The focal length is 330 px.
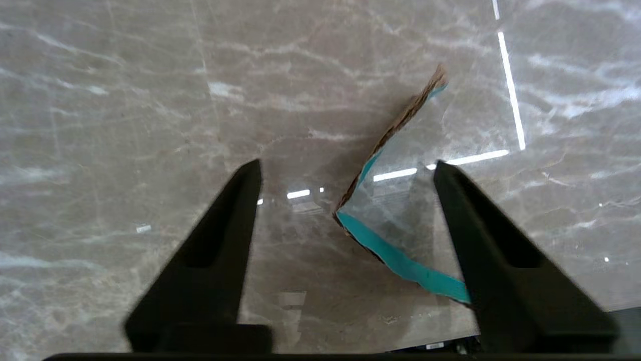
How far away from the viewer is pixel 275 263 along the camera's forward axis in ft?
0.512

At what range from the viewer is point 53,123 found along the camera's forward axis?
6.25 inches

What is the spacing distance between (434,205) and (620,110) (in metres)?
0.099

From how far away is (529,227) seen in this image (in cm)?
15.4

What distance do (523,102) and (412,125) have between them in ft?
0.176

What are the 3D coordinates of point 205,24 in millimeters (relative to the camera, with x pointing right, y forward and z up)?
(-56, 158, 77)

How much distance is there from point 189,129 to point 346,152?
7.6 cm

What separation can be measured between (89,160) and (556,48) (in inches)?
9.07

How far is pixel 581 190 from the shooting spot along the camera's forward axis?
15.3cm

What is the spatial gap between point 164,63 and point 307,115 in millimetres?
74

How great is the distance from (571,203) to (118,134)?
219mm

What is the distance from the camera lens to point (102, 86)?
0.521ft

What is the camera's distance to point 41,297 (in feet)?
0.515

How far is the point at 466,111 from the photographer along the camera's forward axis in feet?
0.509

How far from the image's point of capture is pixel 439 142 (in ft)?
0.509

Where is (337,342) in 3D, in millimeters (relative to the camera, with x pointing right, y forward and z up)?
(8, 155, -76)

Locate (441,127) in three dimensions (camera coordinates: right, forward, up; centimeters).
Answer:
(5.8, 15.5, 2.6)

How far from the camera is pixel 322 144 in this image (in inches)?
6.15
